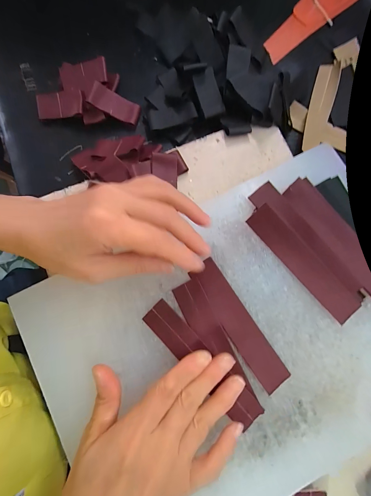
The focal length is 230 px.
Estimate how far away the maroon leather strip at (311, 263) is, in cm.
21.7
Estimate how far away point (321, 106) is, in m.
0.292
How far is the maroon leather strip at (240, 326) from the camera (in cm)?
20.6
